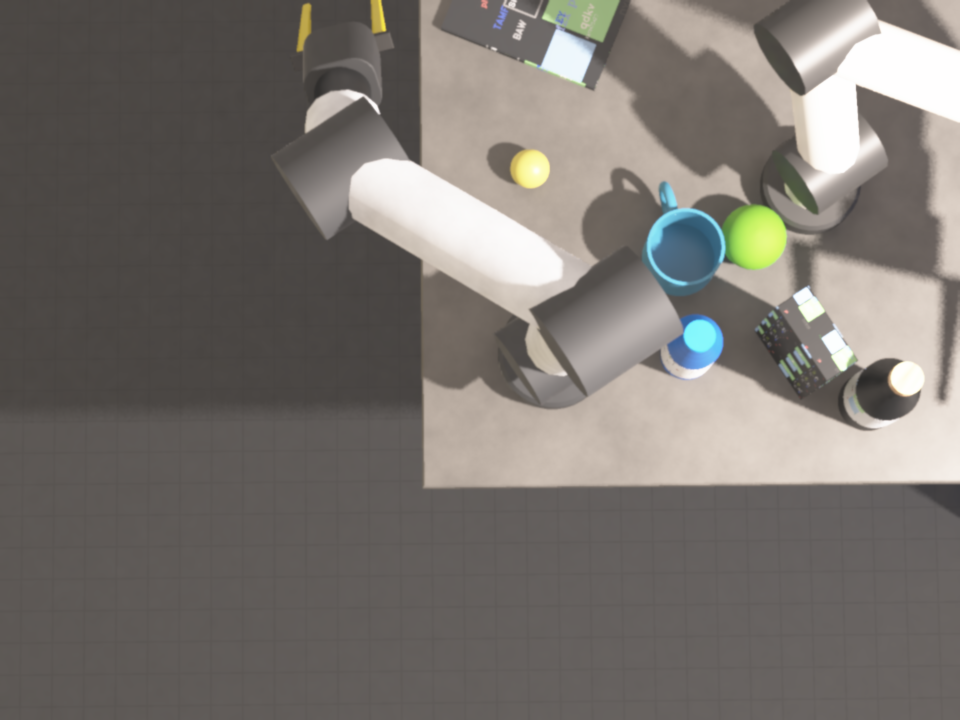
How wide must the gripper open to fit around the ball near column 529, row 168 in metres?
0.04 m
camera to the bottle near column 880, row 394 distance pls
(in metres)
2.29 m
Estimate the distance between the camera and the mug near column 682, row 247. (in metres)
2.48 m
